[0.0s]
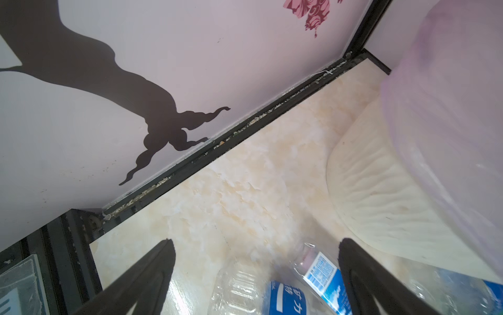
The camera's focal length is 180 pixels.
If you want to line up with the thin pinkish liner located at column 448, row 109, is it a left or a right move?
right

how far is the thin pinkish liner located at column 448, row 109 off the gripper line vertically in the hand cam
61 mm up

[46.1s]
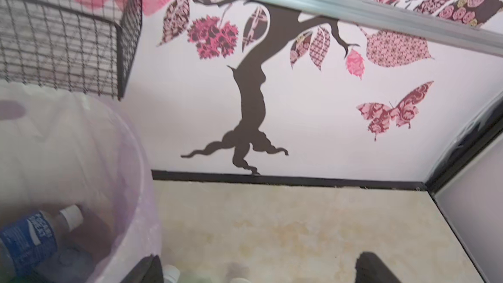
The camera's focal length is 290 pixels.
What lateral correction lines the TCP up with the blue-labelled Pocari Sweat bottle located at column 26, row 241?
289 mm to the left

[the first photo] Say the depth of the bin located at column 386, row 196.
185 mm

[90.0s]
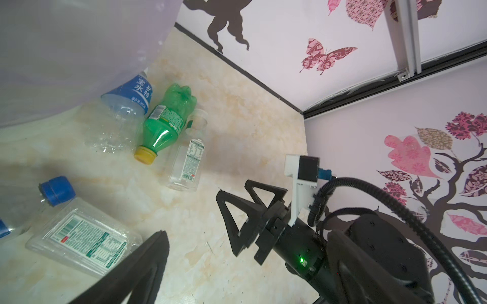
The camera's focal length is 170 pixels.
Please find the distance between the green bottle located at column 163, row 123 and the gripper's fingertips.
261 mm

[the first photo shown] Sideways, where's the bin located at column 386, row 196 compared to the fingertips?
141 mm to the right

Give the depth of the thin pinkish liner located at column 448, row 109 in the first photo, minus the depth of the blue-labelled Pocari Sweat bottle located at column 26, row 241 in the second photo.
-260 mm

